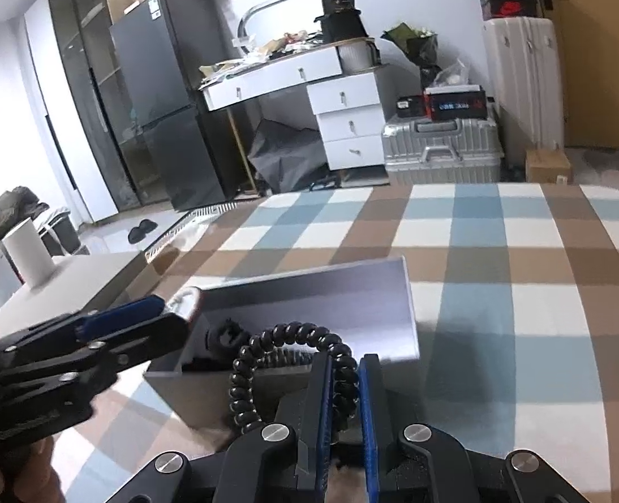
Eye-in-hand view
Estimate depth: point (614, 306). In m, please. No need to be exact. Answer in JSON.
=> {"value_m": 0.20}
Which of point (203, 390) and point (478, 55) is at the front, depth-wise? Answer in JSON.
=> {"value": "point (203, 390)"}
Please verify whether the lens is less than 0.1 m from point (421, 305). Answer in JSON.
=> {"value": false}
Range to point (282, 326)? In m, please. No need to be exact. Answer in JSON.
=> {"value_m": 0.13}
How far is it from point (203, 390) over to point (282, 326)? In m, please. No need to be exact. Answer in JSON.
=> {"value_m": 0.11}
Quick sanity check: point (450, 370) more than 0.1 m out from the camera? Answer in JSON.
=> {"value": true}
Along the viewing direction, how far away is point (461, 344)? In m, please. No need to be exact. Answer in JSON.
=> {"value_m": 0.23}
